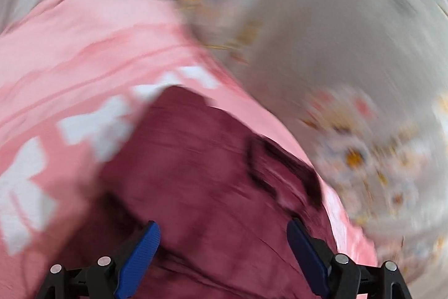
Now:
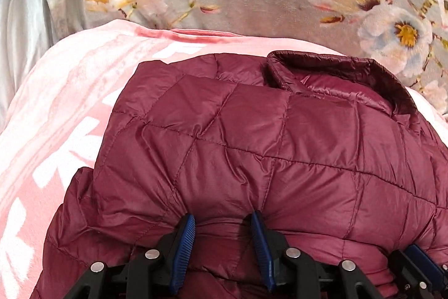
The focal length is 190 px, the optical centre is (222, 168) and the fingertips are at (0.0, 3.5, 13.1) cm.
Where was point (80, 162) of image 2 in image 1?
[108, 143]
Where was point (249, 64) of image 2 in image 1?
[243, 133]
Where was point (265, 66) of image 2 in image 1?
[251, 140]
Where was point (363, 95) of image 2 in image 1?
[295, 185]
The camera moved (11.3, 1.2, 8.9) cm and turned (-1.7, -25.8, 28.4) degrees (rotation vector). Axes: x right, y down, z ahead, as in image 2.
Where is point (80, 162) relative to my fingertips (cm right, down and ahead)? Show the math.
Match in image 1: (108, 143)
Lens distortion: too large to triangulate
Estimated depth ≈ 15.8 cm
Right of the camera ≈ -14.8 cm
Down from the camera ≈ -0.6 cm
Offset = (right, down, depth) - fingertips = (-14.8, -0.6, 15.8) - (0.0, 3.5, 13.1) = (-14.8, -4.1, 2.7) cm
Would the fingertips close on that exact spot? no
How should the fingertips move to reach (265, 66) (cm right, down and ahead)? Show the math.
Match in image 1: (251, 140)
Lens distortion: too large to triangulate
Estimated depth ≈ 22.2 cm
Right of the camera ≈ 5.8 cm
Down from the camera ≈ -13.5 cm
Offset = (right, down, depth) - fingertips = (5.8, -13.5, 22.2) - (0.0, 3.5, 13.1) = (5.8, -17.0, 9.1) cm
Would the fingertips close on that exact spot? no
